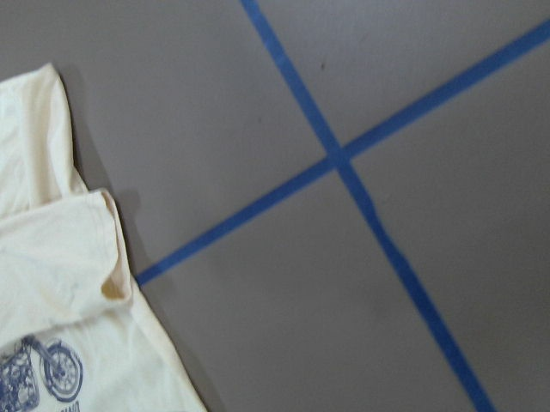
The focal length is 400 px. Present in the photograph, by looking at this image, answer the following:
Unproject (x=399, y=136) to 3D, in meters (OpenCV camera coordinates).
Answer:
(0.074, -0.041, 0.240)

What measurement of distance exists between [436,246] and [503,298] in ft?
0.144

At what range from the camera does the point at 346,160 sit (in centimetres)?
25.2

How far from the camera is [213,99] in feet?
0.949

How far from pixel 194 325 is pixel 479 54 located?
10.16 inches

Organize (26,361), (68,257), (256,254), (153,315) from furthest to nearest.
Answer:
(26,361) > (68,257) > (153,315) > (256,254)

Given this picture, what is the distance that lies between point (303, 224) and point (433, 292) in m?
0.089

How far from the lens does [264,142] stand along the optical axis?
0.899ft

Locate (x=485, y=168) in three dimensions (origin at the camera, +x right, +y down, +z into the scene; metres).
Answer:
(0.117, -0.020, 0.223)

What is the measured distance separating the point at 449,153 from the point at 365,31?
0.092 metres

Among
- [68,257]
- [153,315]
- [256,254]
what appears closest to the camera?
[256,254]

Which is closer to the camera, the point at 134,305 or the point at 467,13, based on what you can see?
the point at 467,13

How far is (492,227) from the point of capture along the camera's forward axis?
0.726 ft

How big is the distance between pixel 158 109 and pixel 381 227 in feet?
0.622

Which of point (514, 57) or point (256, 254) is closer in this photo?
point (514, 57)

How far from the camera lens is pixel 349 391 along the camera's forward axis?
9.95 inches

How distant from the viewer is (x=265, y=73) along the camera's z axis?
10.78 inches

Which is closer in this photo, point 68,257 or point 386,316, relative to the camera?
point 386,316

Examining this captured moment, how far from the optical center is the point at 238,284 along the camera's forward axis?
0.282 meters

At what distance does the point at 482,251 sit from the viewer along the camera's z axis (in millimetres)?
223

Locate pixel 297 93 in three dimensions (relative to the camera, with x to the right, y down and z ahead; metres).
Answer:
(0.014, -0.074, 0.265)

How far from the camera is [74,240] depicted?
0.326 meters

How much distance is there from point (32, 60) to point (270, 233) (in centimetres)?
28.0
